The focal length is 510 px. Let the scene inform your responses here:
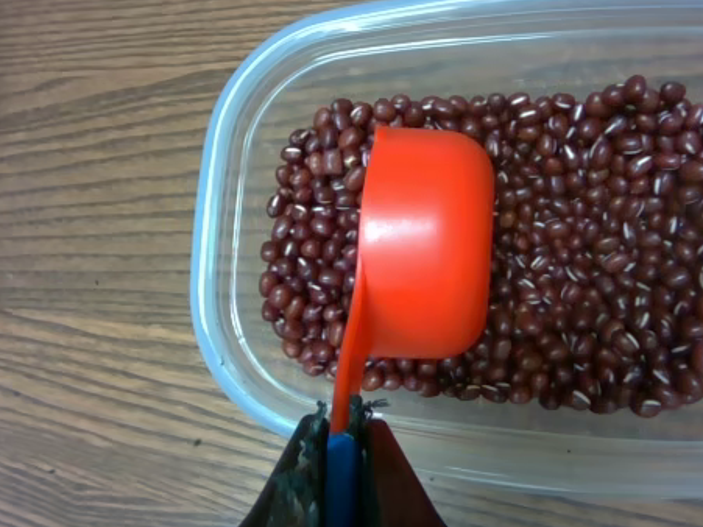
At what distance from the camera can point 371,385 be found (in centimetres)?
15.9

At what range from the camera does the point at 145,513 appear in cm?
21.5

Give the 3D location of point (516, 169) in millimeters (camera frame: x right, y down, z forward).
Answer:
(50, -29, 153)

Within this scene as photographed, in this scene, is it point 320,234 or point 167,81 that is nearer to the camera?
point 320,234

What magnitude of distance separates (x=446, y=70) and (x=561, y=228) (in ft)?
0.281

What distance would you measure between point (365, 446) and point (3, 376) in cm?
23.8

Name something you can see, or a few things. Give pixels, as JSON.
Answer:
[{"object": "orange scoop", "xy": [427, 236]}, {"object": "clear tub", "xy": [220, 183]}]

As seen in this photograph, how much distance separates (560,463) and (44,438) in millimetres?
222

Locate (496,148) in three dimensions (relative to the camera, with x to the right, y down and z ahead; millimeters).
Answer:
(44, -35, 153)

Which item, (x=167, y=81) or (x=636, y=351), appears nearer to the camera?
(x=636, y=351)

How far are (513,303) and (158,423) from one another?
0.159 metres

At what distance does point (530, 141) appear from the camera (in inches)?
5.95

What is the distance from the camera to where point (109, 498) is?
221 millimetres

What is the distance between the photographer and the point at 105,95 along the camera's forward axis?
24.7cm

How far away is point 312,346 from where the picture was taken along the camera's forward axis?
15.2 cm

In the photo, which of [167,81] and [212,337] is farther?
[167,81]

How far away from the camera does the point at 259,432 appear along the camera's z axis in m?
0.205

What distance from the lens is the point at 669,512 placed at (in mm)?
162
